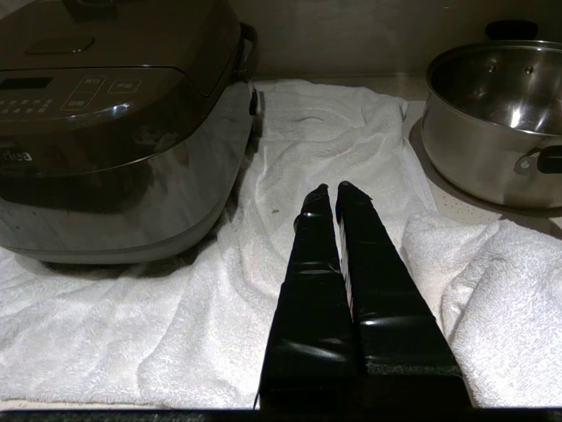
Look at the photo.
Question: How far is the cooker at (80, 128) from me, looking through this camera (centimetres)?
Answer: Around 27.5 centimetres

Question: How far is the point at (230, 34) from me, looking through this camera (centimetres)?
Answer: Around 41.5 centimetres

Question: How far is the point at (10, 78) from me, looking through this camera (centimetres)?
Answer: Around 31.6 centimetres

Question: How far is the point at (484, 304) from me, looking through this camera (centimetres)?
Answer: Around 27.0 centimetres

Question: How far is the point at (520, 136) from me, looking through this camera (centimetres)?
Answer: Around 35.8 centimetres

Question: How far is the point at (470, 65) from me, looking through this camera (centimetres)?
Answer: Around 51.5 centimetres

